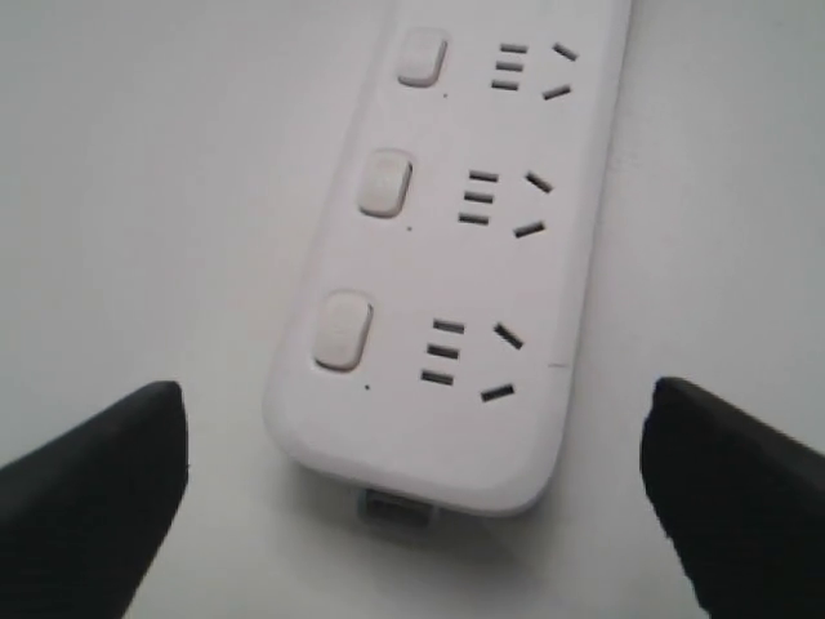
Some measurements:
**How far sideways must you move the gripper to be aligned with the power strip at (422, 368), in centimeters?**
right 0.1

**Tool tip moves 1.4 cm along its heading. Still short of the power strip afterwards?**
Yes

